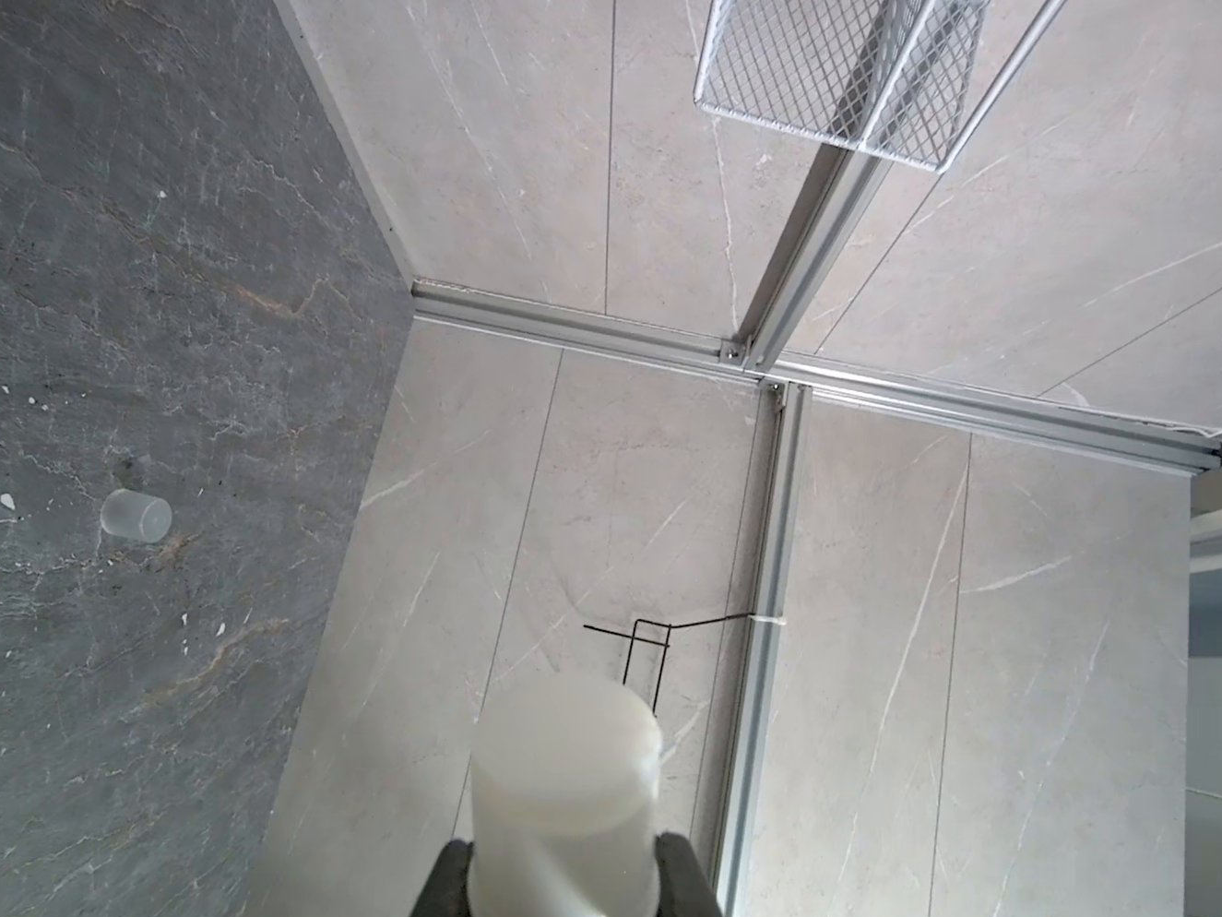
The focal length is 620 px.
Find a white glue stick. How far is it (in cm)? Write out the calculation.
Position in the image: (563, 758)
Edges: (467, 889), (657, 892)
Size in pixels = √((657 − 467)² + (892 − 889)²) = 190 px
Real size ≈ 2.3 cm
Depth = focal length × real size ÷ size in pixels = 620 × 2.3 ÷ 190 = 7.5 cm
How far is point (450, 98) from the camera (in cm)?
49.6
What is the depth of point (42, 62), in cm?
27.4
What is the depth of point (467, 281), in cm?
74.7
